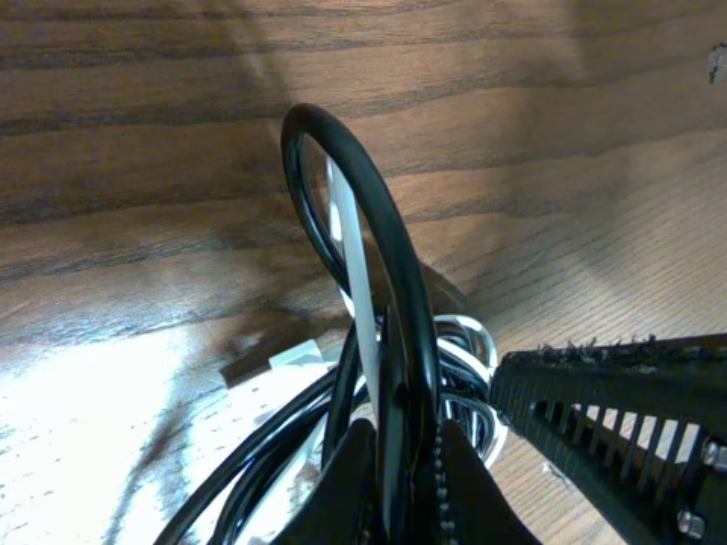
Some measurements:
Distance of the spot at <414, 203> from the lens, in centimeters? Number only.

15.0

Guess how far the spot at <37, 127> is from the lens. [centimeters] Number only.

10.3

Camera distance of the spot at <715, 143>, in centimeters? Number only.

22.6

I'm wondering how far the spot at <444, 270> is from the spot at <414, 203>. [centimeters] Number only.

2.6

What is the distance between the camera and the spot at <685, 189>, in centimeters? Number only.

22.2

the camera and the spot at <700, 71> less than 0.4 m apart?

Yes

